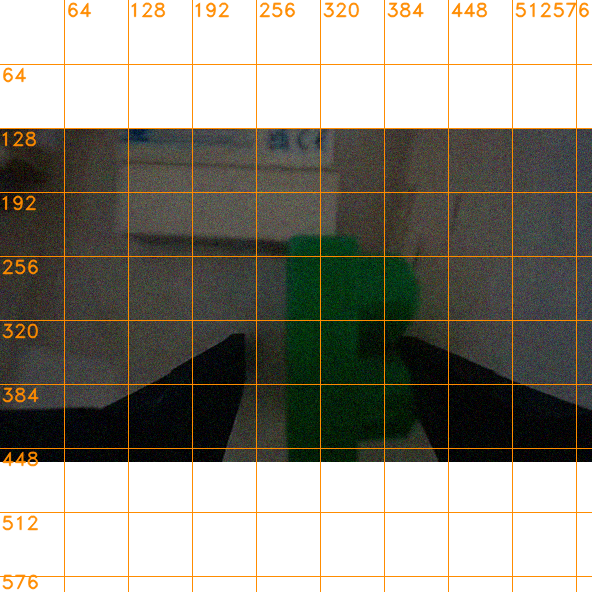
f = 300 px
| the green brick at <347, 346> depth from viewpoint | 81 millimetres |
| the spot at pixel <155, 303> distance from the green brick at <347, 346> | 84 millimetres |
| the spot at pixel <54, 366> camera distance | 126 millimetres |
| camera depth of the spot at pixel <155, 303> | 123 millimetres |
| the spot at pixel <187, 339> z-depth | 122 millimetres |
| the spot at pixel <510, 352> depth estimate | 115 millimetres |
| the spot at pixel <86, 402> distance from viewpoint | 124 millimetres |
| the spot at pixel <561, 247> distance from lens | 115 millimetres |
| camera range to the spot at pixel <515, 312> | 115 millimetres |
